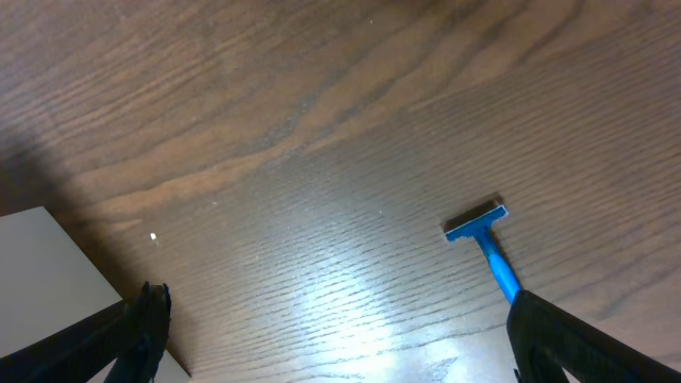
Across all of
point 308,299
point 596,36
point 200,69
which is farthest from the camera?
point 308,299

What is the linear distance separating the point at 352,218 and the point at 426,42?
124 millimetres

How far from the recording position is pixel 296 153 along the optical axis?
0.240 metres

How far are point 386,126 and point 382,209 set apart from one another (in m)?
0.057

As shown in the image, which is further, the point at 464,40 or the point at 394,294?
the point at 394,294

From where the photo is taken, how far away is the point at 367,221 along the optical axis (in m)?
0.243

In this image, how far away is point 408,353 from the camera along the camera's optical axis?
0.261m

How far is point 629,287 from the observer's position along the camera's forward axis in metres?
0.228

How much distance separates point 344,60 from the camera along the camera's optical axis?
223mm

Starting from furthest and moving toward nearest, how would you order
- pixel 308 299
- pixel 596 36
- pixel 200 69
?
pixel 308 299 → pixel 200 69 → pixel 596 36

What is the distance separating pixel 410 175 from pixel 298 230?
89 mm

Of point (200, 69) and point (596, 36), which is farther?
point (200, 69)

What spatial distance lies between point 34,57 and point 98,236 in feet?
0.460

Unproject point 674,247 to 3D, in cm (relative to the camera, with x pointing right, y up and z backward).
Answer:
(21.5, -3.7, -21.8)

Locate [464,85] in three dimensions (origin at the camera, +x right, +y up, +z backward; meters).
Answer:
(0.080, 0.065, -0.216)

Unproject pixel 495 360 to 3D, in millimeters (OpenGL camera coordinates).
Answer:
(116, -125, -252)

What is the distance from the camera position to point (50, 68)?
0.252 metres

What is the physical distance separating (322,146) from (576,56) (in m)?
0.163

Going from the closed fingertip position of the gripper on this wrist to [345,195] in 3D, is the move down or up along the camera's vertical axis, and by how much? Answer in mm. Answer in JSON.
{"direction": "up", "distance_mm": 31}

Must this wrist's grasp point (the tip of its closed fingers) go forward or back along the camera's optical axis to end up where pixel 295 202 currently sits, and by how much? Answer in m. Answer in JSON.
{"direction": "forward", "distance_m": 0.153}

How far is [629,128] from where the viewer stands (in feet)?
0.682

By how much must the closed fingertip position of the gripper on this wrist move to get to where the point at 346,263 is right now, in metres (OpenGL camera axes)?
(0.007, -0.019, -0.157)

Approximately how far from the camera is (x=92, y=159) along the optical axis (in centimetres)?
26.3

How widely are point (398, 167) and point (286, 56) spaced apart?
4.10 inches

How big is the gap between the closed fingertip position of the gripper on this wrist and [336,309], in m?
0.175

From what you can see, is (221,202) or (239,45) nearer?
(239,45)

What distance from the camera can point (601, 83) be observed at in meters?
0.205
